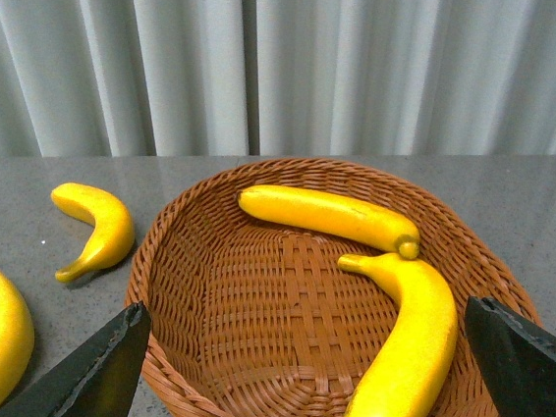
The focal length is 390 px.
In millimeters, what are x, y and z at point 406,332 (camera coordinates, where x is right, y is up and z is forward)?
(78, -75, 238)

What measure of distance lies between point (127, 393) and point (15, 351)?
0.714 ft

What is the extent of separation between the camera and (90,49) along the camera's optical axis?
1.851ft

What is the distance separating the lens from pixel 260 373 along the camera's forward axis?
9.99 inches

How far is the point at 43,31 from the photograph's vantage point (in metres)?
0.57

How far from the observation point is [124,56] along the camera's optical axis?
23.32 inches

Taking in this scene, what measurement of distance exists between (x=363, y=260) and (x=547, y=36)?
50.3 cm

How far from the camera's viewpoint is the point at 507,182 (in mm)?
553

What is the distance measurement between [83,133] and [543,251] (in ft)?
2.21

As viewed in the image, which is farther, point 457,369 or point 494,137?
point 494,137

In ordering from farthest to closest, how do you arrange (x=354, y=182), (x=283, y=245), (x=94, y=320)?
(x=354, y=182) > (x=283, y=245) > (x=94, y=320)

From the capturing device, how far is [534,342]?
0.08 meters

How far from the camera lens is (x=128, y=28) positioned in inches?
22.93

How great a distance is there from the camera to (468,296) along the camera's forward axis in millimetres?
280

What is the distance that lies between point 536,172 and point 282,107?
1.284 feet

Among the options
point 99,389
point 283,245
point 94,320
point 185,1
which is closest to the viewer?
point 99,389

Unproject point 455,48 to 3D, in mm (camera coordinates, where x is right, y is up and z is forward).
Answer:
(265, 240, 600)

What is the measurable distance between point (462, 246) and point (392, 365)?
0.423 feet

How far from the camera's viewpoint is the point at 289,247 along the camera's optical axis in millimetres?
382

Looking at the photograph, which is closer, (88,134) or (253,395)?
(253,395)

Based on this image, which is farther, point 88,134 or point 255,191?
point 88,134

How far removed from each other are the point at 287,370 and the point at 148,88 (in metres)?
0.49

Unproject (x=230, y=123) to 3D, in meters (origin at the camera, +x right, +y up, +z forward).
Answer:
(-0.076, 0.136, 0.628)
